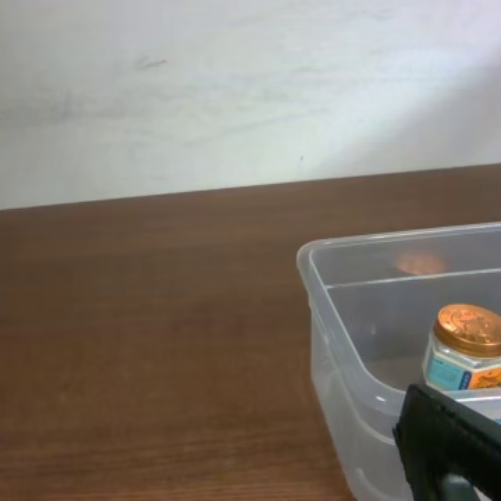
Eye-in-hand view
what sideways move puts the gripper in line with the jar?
16.6 cm to the right
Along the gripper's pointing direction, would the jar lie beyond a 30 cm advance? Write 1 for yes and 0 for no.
0
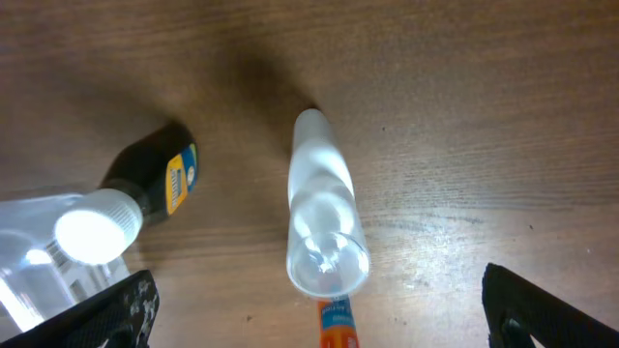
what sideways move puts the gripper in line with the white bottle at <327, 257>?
0.8 cm to the right
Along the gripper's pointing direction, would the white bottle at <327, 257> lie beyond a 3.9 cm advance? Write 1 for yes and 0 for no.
0
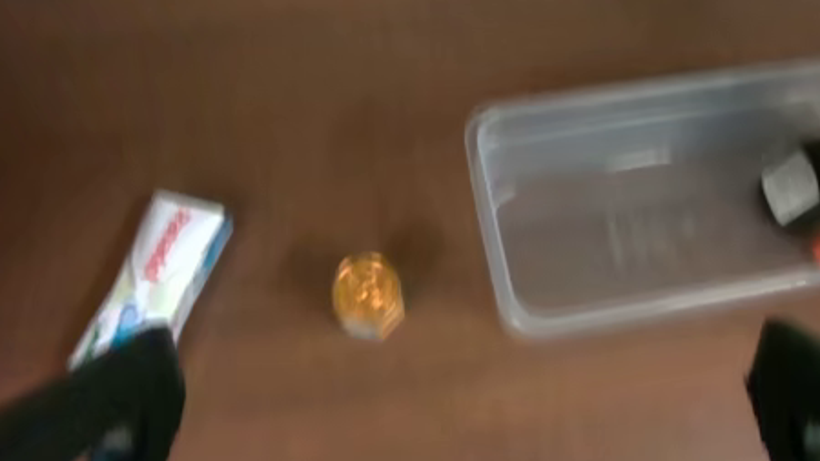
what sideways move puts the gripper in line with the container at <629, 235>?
11.3 cm to the right
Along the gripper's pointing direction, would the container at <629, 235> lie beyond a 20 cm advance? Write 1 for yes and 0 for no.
1
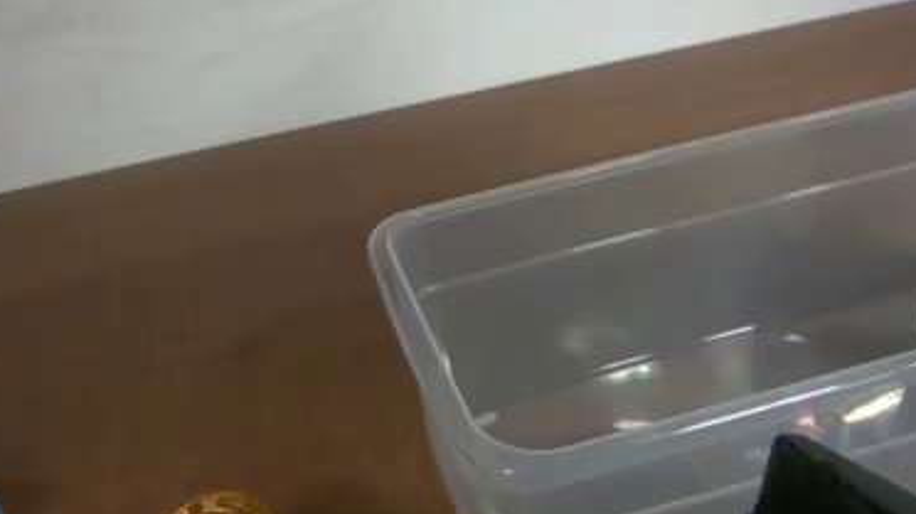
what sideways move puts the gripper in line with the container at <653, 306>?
11.7 cm to the right
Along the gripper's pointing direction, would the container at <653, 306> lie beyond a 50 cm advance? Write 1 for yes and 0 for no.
0
